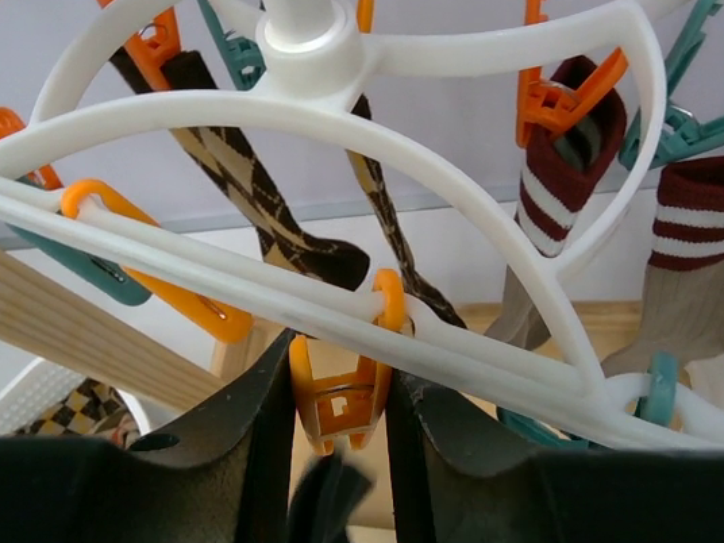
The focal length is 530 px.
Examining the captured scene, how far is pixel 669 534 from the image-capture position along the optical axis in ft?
0.100

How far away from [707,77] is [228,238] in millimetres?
592

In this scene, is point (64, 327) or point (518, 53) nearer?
point (518, 53)

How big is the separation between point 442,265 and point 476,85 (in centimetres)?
21.0

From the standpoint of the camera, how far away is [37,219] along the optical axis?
0.406 feet

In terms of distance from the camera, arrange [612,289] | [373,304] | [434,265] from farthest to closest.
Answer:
[434,265] → [612,289] → [373,304]

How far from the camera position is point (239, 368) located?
0.624m

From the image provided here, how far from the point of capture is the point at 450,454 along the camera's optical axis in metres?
0.068

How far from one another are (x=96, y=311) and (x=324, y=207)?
389mm

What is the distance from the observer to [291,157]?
657 mm

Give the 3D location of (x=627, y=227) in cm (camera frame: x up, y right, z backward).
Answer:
(5.0, 30.0, -59.8)

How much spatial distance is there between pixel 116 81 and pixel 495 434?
602 mm

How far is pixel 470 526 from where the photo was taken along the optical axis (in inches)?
2.07

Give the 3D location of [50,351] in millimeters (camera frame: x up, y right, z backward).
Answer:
(-55, -212, -355)

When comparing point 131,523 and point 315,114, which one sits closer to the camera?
point 131,523

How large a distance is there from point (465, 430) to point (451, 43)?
90 millimetres

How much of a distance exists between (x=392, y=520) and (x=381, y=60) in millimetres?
492

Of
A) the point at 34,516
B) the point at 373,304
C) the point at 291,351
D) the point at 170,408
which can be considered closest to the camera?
the point at 34,516

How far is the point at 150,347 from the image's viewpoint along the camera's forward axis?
0.449 metres

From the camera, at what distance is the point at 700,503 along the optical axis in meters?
0.032

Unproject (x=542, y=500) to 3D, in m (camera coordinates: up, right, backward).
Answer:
(-0.016, 0.012, -0.036)

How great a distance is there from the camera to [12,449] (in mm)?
33

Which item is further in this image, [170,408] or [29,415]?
[29,415]
